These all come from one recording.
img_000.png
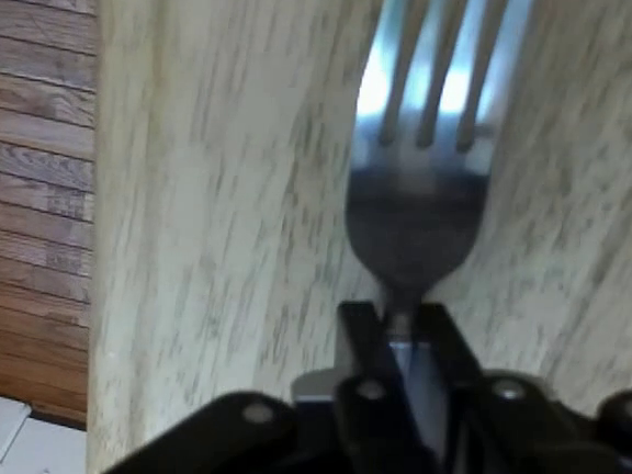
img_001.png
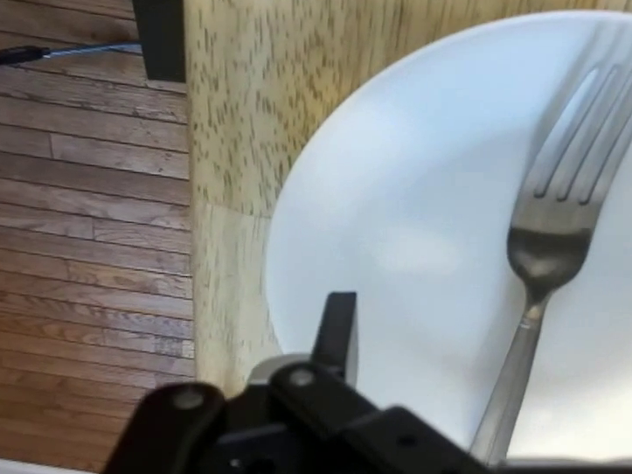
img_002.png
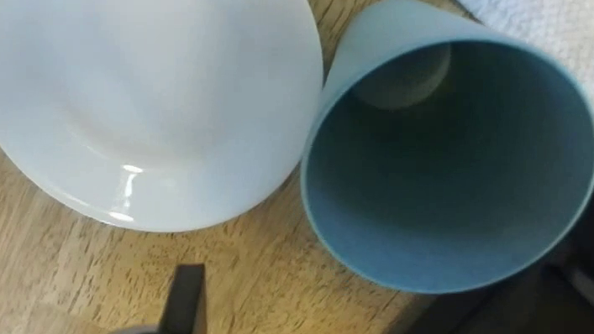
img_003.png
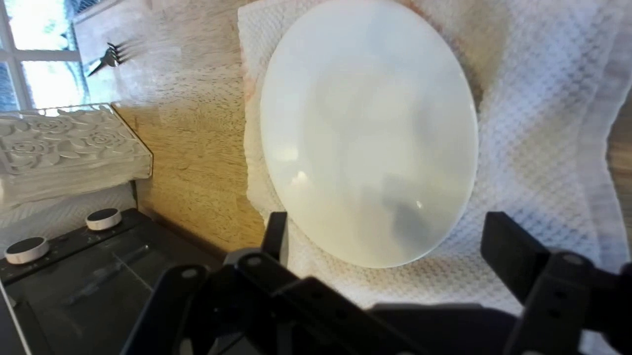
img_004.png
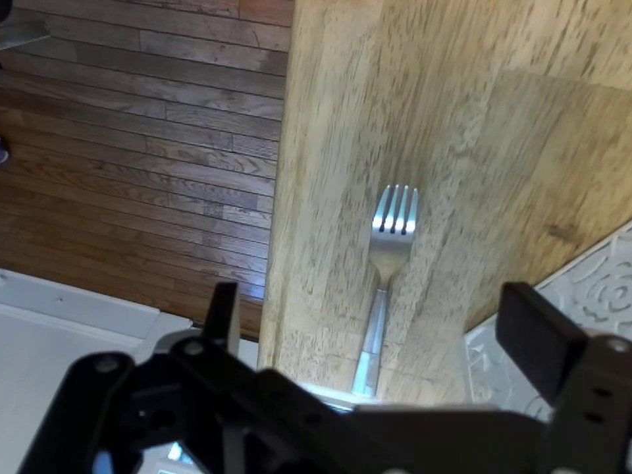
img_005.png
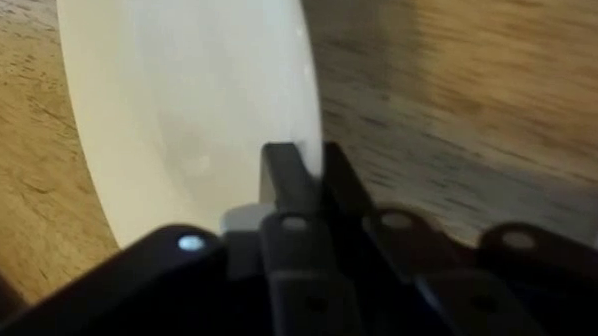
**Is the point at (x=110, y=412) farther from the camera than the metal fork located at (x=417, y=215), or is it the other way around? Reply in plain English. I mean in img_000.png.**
I think the point at (x=110, y=412).

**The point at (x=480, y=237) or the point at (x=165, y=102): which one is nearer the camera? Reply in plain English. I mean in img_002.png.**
The point at (x=480, y=237) is in front.

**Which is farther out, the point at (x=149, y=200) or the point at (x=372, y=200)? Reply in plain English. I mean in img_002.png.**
The point at (x=149, y=200), it's more distant.

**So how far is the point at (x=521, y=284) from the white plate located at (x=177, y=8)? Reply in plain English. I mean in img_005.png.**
About 0.152 m apart.

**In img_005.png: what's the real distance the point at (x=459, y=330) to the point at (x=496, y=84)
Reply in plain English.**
It's about 0.088 m.

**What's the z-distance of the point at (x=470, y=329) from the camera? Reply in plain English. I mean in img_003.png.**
0.088 m, roughly.

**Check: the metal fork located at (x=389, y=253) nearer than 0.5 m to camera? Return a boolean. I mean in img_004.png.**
true

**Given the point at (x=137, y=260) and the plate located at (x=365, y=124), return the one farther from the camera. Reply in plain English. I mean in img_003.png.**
The more distant is the point at (x=137, y=260).

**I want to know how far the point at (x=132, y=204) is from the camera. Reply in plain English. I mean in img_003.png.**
I'd estimate 0.587 m.

